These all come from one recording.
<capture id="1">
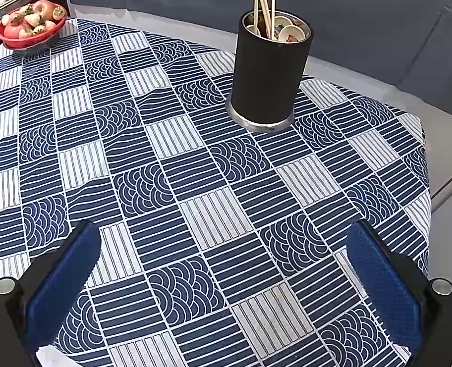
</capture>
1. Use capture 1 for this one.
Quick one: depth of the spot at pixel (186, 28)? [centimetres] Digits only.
66.3
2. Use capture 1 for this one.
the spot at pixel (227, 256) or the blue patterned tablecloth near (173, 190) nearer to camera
spot at pixel (227, 256)
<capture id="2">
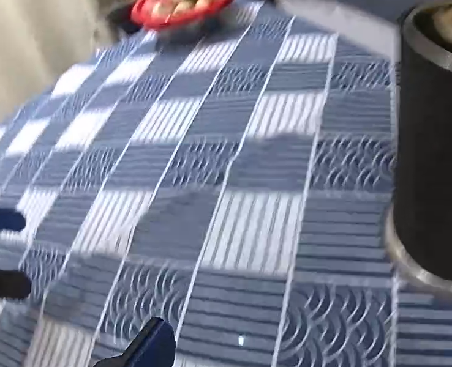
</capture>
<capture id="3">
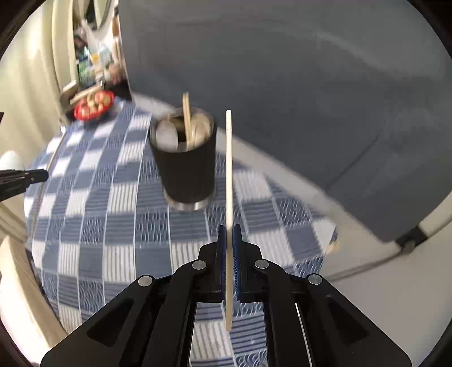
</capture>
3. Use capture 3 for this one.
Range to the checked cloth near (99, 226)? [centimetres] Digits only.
29.6
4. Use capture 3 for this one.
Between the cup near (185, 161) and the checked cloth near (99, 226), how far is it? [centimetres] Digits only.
25.4
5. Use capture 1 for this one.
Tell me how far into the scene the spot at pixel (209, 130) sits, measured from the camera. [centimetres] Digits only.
47.9
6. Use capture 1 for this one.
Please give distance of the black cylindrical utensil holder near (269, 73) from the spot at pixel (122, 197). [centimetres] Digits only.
26.4
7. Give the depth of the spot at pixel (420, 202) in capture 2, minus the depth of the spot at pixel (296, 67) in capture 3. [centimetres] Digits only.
-5.3
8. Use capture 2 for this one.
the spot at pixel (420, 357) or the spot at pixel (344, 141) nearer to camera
spot at pixel (420, 357)
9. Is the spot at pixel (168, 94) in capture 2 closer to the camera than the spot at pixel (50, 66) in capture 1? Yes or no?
Yes
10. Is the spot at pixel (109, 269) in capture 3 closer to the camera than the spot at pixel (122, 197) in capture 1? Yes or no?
Yes
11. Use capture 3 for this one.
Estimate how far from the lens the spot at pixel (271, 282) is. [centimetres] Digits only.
6.4
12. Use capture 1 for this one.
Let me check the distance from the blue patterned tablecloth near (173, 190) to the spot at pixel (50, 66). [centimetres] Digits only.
49.0
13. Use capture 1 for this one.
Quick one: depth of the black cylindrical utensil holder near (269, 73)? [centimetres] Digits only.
39.5
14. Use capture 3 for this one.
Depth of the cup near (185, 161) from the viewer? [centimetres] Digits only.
23.9
